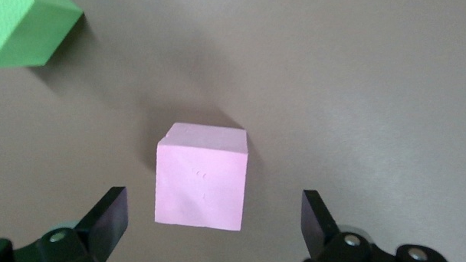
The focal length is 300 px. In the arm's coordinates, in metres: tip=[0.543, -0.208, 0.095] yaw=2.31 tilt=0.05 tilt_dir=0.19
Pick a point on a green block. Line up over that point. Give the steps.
Green block: pixel (31, 16)
Where the gripper would land: (220, 174)
Offset right in the image ≈ -0.128 m
Offset up in the image ≈ 0.111 m
Image right, in the arm's axes = (cos(yaw), sin(yaw)) = (cos(2.31), sin(2.31)) = (-0.674, 0.739)
Image up, in the arm's axes = (-sin(yaw), cos(yaw)) = (-0.739, -0.674)
Move = offset right × image right + offset up × image up = -0.128 × (-0.674, 0.739) + 0.111 × (-0.739, -0.674) = (0.004, -0.169) m
New position = tip + move = (0.543, -0.208) + (0.004, -0.169) = (0.547, -0.377) m
Length of the move = √(0.004² + (-0.169)²) = 0.169 m
Lined up to begin with (within 0.02 m)? 0.169 ≥ 0.02, so no
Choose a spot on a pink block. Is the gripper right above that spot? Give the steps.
Pink block: pixel (201, 159)
Where the gripper would land: (220, 174)
Offset right in the image ≈ -0.012 m
Offset up in the image ≈ 0.011 m
Image right, in the arm's axes = (cos(yaw), sin(yaw)) = (cos(2.31), sin(2.31)) = (-0.674, 0.739)
Image up, in the arm's axes = (-sin(yaw), cos(yaw)) = (-0.739, -0.674)
Move = offset right × image right + offset up × image up = -0.012 × (-0.674, 0.739) + 0.011 × (-0.739, -0.674) = (0.000, -0.016) m
New position = tip + move = (0.543, -0.208) + (0.000, -0.016) = (0.543, -0.224) m
Length of the move = √(0.000² + (-0.016)²) = 0.016 m
Lined up (within 0.02 m)? 0.016 < 0.02, so yes
